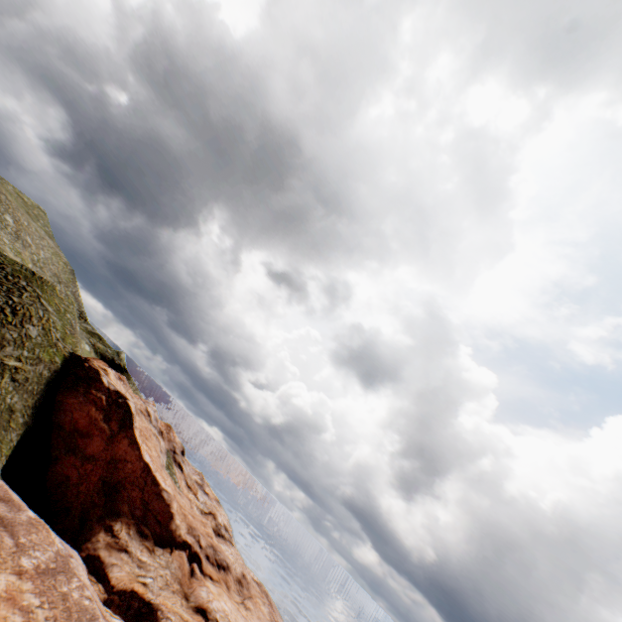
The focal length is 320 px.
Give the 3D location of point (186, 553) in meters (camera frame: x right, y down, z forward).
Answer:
(-13.82, 26.60, 35.02)

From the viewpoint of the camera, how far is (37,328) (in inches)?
1355

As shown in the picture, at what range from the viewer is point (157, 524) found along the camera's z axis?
112ft

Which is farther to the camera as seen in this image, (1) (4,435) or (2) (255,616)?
(2) (255,616)

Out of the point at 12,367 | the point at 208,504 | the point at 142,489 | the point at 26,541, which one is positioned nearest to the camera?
the point at 26,541

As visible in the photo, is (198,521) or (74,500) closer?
(74,500)

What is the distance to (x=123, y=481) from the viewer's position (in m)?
33.2

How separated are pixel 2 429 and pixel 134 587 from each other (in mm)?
17762

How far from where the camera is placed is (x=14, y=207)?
196ft

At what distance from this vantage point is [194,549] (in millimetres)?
36242

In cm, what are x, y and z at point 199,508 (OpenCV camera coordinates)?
(-1715, 3027, 4881)

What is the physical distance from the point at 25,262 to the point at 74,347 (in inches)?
1095

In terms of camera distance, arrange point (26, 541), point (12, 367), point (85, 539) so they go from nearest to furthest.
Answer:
1. point (26, 541)
2. point (85, 539)
3. point (12, 367)

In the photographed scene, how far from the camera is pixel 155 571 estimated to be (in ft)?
99.9

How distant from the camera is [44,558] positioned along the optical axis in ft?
61.6

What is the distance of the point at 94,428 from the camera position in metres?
34.4

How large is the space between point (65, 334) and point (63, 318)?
9.16 feet

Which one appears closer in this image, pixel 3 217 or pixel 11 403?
pixel 11 403

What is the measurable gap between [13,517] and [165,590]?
17.9m

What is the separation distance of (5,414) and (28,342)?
25.2ft

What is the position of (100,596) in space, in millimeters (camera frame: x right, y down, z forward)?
(-16845, 22804, 25430)

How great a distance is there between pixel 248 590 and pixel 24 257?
6297cm

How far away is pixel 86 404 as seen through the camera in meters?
35.3
